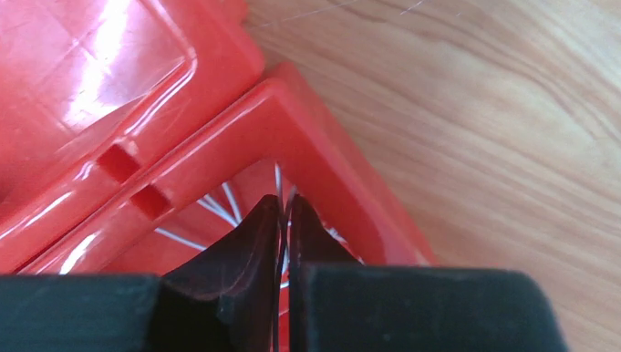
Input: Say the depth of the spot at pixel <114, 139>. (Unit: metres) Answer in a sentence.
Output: The depth is 0.075m.
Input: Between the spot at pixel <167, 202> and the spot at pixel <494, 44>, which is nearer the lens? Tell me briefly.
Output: The spot at pixel <167, 202>, by the look of it.
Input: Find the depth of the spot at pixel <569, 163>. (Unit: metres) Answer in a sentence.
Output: That's 0.162m.
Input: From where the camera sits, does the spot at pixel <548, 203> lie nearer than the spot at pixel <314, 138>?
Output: Nope
